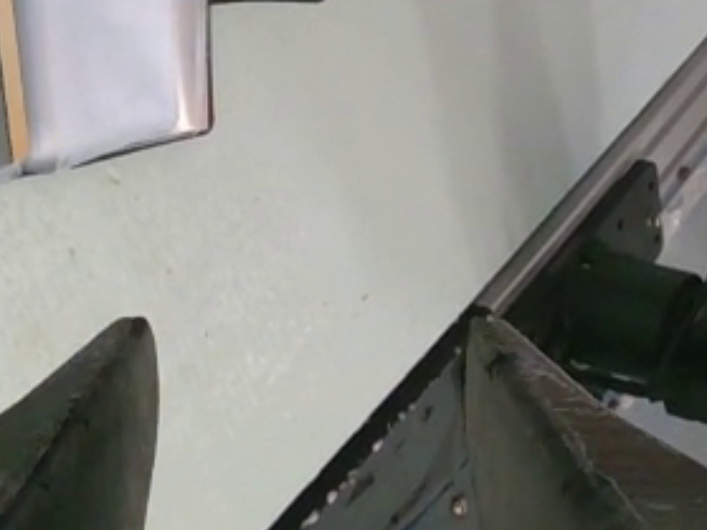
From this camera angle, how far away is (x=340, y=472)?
0.483 meters

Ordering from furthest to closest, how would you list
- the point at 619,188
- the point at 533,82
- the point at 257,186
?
the point at 619,188
the point at 533,82
the point at 257,186

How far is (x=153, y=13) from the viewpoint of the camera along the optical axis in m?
0.325

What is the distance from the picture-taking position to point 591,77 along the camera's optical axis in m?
0.582

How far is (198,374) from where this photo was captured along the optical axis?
15.65 inches

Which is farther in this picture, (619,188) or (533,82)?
(619,188)

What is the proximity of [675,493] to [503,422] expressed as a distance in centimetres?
3.1

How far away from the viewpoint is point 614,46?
23.42 inches

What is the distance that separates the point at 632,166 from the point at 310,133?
0.281 meters

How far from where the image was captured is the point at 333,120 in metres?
0.425

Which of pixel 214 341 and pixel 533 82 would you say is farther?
pixel 533 82

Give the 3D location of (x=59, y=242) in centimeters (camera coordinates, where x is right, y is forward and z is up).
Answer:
(-9.1, 33.5, 0.7)

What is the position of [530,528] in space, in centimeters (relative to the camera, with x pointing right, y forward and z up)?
(1.7, 10.4, -2.5)

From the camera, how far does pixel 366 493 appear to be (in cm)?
49.6

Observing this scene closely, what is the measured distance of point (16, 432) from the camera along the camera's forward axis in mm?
102

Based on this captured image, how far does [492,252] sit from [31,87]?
296mm

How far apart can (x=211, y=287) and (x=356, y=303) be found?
8.8cm

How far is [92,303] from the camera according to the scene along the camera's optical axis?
1.154ft

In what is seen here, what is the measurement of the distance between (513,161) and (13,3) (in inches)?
11.99

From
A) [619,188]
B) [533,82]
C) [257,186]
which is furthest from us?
[619,188]

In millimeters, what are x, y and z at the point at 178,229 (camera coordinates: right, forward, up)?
(-61, 374, 13)

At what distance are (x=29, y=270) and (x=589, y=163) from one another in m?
0.361
